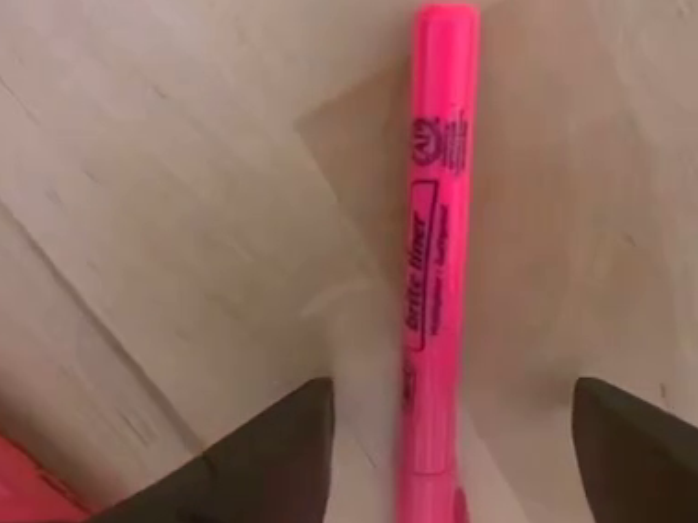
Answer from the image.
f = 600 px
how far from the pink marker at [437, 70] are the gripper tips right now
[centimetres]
5.7cm

